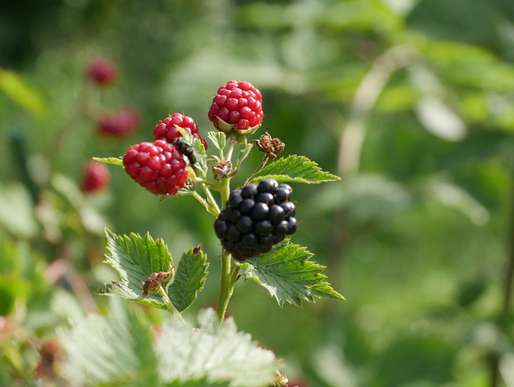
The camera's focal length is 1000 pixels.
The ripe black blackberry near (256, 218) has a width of 21 mm.
